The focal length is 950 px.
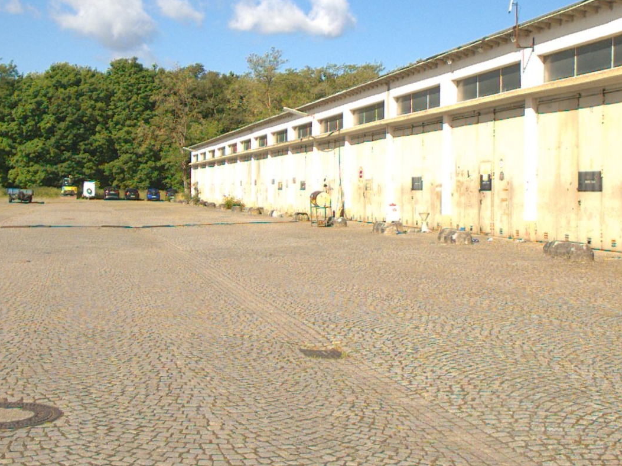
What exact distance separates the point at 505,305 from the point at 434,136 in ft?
69.6

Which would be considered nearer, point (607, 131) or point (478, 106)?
point (607, 131)

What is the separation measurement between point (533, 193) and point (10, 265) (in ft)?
46.7

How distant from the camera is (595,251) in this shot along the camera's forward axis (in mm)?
19380

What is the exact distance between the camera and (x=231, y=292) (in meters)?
14.7

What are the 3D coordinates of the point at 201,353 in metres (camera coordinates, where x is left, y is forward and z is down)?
(1.03, 8.90, 1.07)

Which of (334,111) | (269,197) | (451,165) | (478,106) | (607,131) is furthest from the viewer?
(269,197)

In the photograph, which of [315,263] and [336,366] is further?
[315,263]

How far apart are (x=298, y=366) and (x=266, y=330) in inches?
90.4

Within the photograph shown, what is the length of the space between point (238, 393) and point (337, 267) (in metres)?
11.3

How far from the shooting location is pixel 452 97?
1241 inches

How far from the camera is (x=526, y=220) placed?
87.5ft

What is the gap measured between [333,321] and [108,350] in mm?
3406

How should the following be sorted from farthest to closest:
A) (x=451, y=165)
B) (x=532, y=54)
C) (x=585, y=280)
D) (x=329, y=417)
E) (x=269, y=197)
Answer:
(x=269, y=197), (x=451, y=165), (x=532, y=54), (x=585, y=280), (x=329, y=417)

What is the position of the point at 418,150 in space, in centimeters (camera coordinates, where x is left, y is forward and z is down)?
(-392, 3503, -289)

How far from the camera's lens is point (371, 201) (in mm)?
40564

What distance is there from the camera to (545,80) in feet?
84.6

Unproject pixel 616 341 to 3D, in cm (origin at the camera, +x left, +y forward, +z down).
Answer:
(-309, 992, 104)

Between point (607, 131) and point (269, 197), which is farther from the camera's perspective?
point (269, 197)

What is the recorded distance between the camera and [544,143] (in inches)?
1008

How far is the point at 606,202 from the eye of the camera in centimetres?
2289

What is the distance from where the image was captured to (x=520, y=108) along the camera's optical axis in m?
27.1

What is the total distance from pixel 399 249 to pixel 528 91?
6.17 meters
